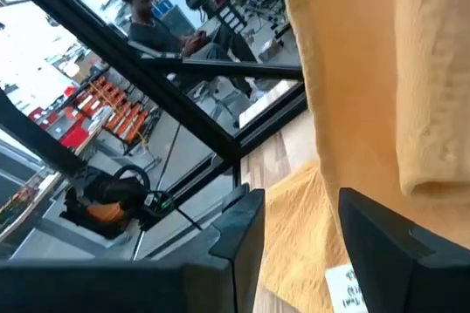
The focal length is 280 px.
The small white label seen at (348, 300) sits 0.166 m from the gripper's fingertips.
